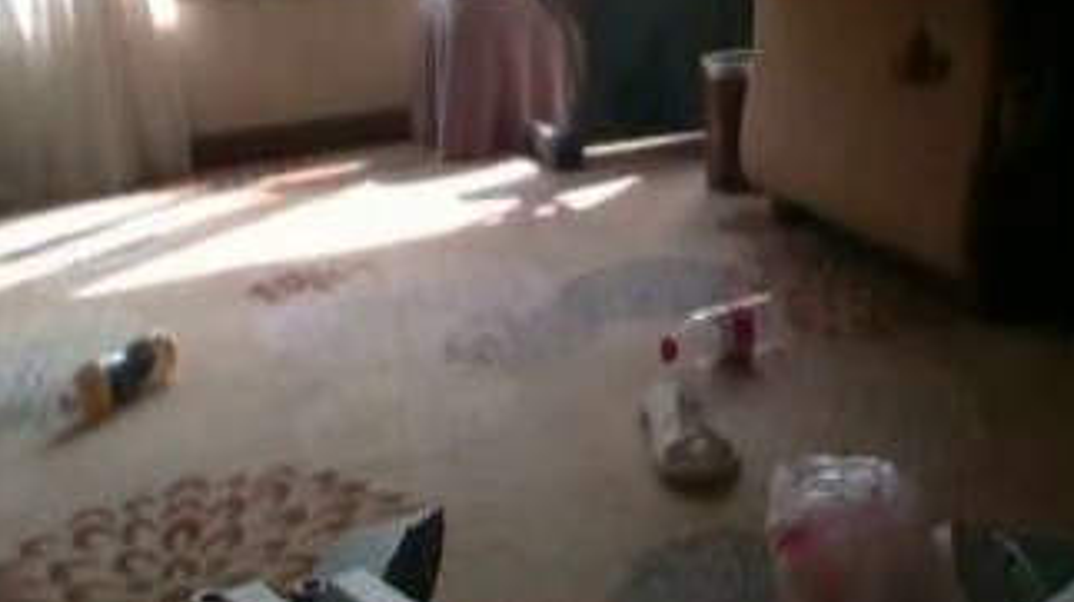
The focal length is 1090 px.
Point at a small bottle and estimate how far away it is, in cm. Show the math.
Pixel: (124, 374)
Endpoints: (73, 401), (174, 350)
Span in pixels = sqrt((174 - 73)**2 + (401 - 350)**2) = 113 px
Physical span ~ 17.3 cm
Distance from the camera = focal length * physical span / span in pixels = 1090 * 17.3 / 113 = 166.9 cm
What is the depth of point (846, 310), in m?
1.881
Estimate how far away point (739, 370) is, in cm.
166.4
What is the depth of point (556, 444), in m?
1.478
